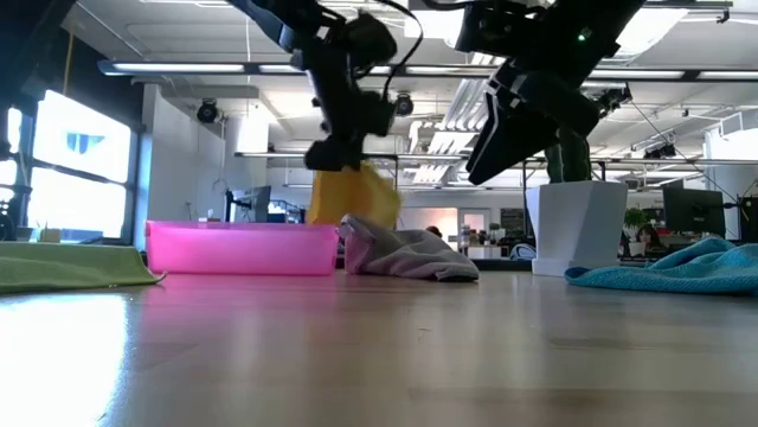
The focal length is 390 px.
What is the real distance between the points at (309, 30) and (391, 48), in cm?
12.3
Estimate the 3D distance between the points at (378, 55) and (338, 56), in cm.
6.7
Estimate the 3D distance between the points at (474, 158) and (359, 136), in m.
0.29
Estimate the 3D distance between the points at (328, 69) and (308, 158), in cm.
12.4
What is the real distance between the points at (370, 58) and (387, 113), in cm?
7.9
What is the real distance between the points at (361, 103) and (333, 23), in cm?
11.2
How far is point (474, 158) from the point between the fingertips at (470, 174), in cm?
2.1
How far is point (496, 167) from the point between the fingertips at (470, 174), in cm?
3.6
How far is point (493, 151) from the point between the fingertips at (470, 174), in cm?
4.5
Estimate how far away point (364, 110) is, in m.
0.56
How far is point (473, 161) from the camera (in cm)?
37.4
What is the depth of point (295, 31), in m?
0.50
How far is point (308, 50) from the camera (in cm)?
51.2
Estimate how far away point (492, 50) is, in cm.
29.9
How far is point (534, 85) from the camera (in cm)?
24.1
